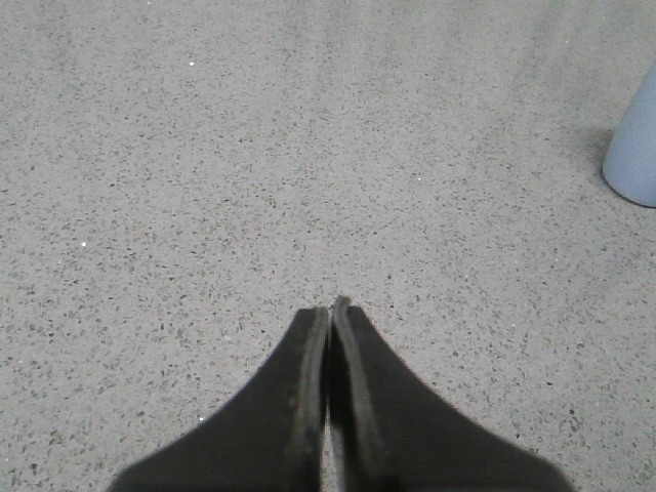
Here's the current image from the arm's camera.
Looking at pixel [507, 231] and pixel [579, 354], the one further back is pixel [507, 231].
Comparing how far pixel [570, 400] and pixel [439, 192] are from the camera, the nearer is pixel [570, 400].
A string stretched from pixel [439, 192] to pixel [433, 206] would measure 0.6 in.
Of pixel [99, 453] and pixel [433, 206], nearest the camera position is pixel [99, 453].
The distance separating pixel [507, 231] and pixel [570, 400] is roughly 4.4 in.
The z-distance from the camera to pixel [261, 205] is 12.3 in.
